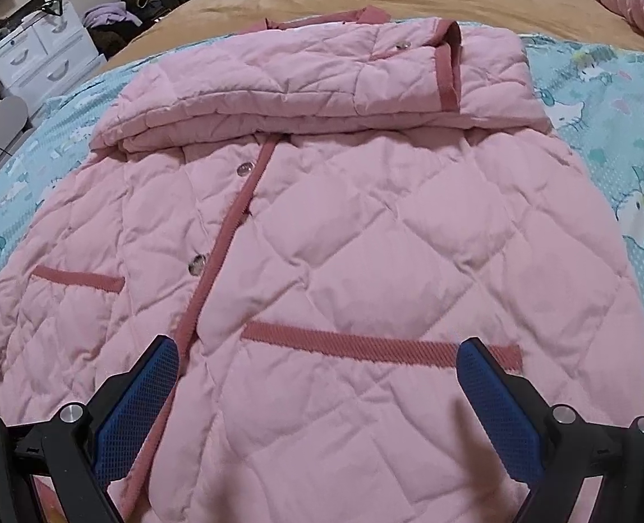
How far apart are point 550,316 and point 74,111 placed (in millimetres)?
832

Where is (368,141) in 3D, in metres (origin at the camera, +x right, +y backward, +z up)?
(0.037, -0.262, 0.096)

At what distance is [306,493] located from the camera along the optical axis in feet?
0.40

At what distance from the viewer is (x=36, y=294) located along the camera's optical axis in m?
0.23

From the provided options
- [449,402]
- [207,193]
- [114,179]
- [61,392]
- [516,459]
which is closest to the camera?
[516,459]

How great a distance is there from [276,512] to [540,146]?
0.29 m

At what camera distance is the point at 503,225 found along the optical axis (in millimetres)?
183

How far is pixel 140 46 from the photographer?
28.81 inches

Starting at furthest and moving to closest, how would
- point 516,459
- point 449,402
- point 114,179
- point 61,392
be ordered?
1. point 114,179
2. point 61,392
3. point 449,402
4. point 516,459

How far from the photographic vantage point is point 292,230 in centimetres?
21.7

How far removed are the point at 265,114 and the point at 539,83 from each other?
1.036ft

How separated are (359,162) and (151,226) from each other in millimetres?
169

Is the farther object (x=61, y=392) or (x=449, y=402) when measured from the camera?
(x=61, y=392)

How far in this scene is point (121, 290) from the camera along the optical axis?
0.21m

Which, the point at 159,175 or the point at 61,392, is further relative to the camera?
the point at 159,175

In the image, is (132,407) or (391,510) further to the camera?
(391,510)

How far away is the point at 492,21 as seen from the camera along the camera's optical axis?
42.1 cm

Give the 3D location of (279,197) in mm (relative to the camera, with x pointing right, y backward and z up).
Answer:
(-30, -241, 46)

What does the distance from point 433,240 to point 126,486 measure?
22.8 cm

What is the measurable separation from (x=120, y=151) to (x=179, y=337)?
0.28 metres

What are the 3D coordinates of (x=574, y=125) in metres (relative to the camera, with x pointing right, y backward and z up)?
(0.258, -0.259, 0.134)

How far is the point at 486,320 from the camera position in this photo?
15.2 cm

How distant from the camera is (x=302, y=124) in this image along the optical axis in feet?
0.91
